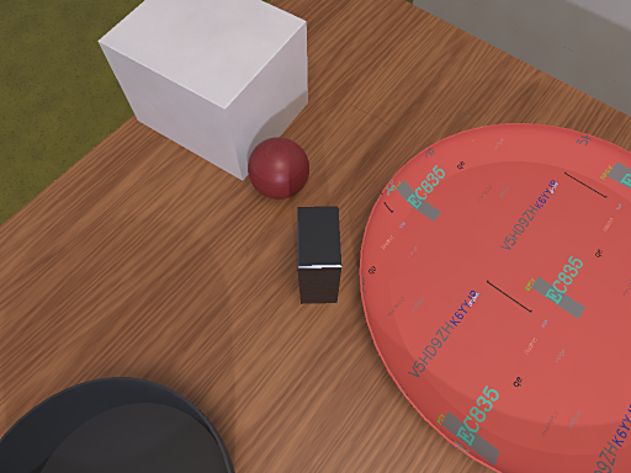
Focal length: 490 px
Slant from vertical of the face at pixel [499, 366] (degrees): 90°
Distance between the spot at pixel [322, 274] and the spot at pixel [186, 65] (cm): 14 cm
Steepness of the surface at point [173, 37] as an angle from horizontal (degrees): 0°
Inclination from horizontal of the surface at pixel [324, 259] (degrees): 1°
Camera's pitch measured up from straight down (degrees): 26°
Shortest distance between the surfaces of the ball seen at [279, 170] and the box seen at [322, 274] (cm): 3 cm
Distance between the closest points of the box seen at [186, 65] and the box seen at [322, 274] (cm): 7 cm
